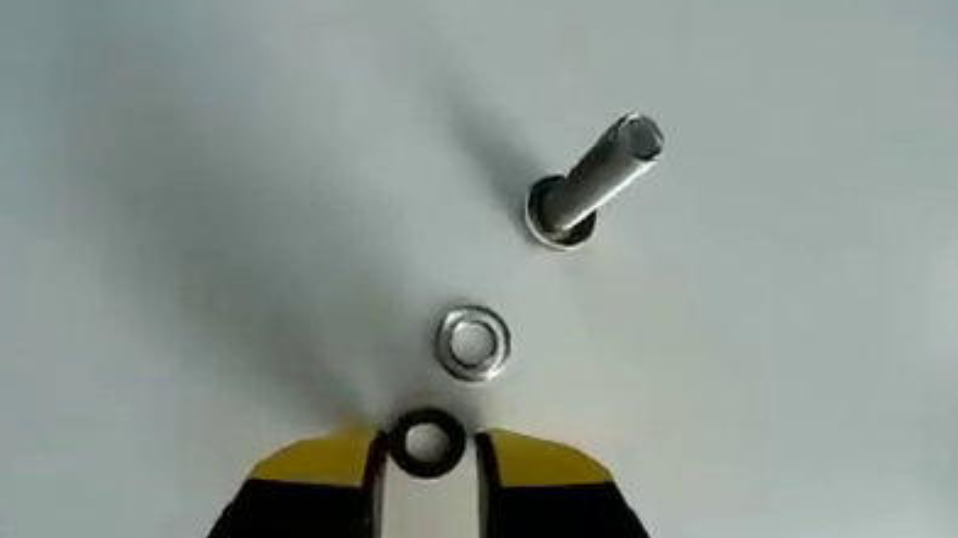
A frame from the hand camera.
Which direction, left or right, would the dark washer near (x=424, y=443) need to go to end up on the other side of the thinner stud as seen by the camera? right
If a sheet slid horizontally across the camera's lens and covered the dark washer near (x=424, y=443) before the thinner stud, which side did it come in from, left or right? left
